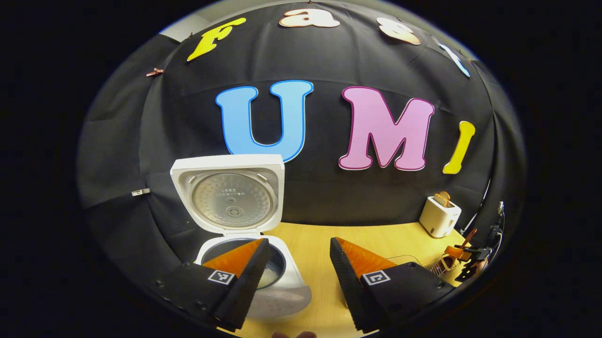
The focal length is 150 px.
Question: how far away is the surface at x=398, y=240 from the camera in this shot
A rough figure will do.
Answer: Approximately 50 centimetres.

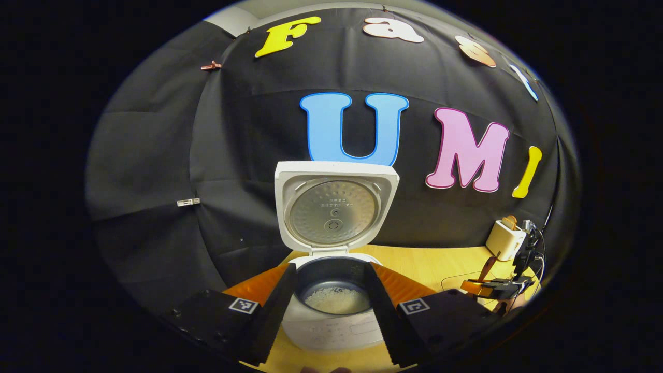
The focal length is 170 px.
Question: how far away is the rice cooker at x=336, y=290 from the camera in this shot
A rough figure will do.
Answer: Approximately 38 centimetres.

